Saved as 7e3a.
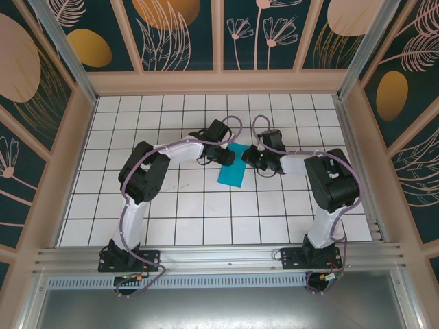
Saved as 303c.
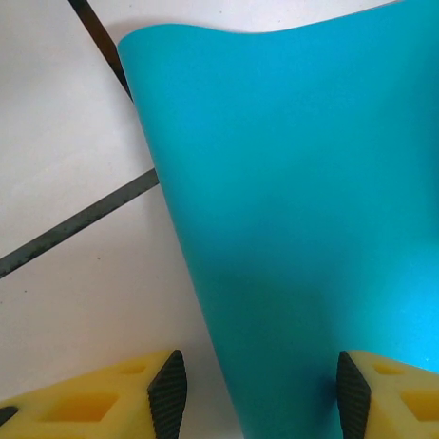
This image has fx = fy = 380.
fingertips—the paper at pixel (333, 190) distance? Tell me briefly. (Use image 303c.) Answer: I estimate 4.9 centimetres.
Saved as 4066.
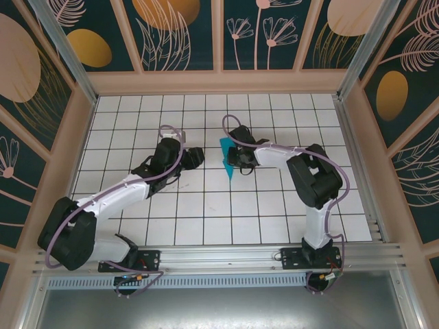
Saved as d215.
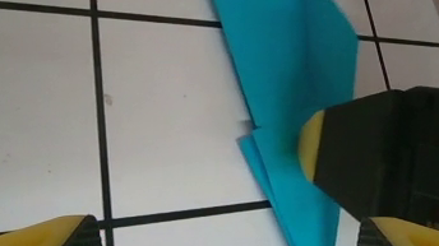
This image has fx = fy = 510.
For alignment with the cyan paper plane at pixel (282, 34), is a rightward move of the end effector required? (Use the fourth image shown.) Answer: Yep
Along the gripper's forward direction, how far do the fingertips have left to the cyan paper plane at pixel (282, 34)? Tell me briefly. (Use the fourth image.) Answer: Around 21.0 centimetres forward.
